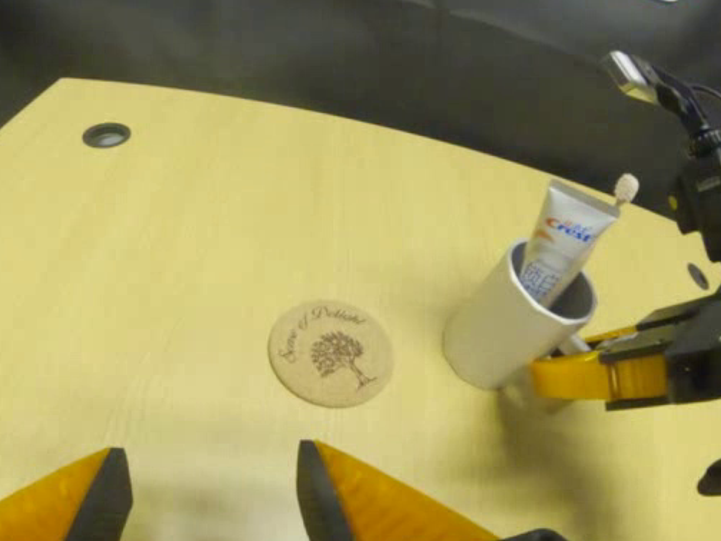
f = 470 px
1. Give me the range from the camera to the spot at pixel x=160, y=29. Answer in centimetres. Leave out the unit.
58.7
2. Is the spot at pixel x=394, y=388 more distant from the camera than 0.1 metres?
Yes.
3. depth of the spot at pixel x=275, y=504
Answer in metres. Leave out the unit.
0.226
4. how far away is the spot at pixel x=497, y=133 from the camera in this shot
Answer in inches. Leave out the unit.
29.3
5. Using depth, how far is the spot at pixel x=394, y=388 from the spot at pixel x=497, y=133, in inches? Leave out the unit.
23.8
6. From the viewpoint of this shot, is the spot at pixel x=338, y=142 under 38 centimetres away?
No.
